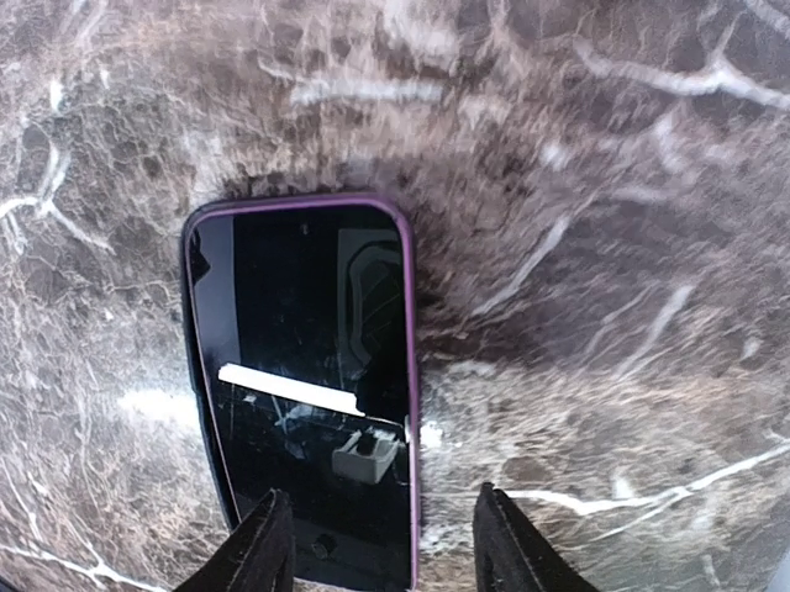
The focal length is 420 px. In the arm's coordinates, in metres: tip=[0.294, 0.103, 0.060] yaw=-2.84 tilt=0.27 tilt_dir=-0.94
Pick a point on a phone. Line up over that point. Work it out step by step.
Phone: pixel (300, 283)
Where the gripper would land: (397, 428)
Error right in the image ≈ -0.030 m
Error up in the image ≈ 0.049 m
Image right, in the arm's axes = (cos(yaw), sin(yaw)) = (cos(-2.84), sin(-2.84)) = (-0.955, -0.297)
Image up, in the arm's axes = (-sin(yaw), cos(yaw)) = (0.297, -0.955)
Move = error right * image right + error up * image up = -0.030 * (-0.955, -0.297) + 0.049 * (0.297, -0.955) = (0.043, -0.038) m
Target = tip + move = (0.294, 0.103) + (0.043, -0.038) = (0.337, 0.065) m
Distance to move = sqrt(0.043^2 + (-0.038)^2) = 0.057 m
Lined up already (within 0.02 m)? 0.057 >= 0.02, so no
